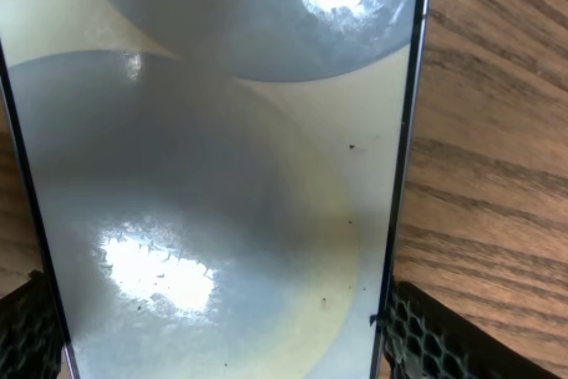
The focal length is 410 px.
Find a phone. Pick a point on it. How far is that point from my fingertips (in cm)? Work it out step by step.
Where the fingertips would meet: at (226, 300), depth ~ 9.5 cm
Phone: at (208, 66), depth ~ 7.0 cm
Ahead = object depth - fingertip depth = 7.0 - 9.5 = -2.5 cm
Right of the fingertips ~ -0.3 cm
Down from the fingertips ~ -4.9 cm
Distance = sqrt(ahead**2 + right**2 + down**2) = sqrt((-2.5)**2 + (-0.3)**2 + (-4.9)**2) = 5.5 cm
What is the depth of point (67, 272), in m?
0.086
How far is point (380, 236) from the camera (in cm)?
8.5
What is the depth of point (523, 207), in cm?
9.7
